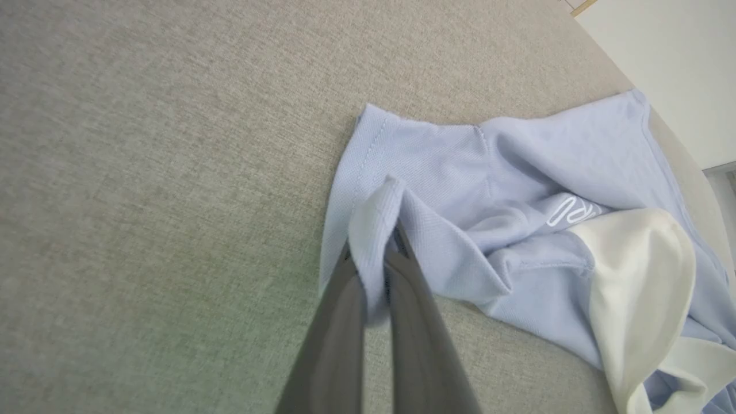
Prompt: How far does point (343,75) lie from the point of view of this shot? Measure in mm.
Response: 144 mm

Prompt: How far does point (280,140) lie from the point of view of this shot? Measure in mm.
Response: 125 mm

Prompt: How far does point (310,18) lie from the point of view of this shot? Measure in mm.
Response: 142 mm

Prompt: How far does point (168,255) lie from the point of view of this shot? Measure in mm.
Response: 102 mm

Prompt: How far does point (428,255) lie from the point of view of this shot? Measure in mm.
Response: 107 mm

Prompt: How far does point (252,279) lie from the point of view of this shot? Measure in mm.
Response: 113 mm

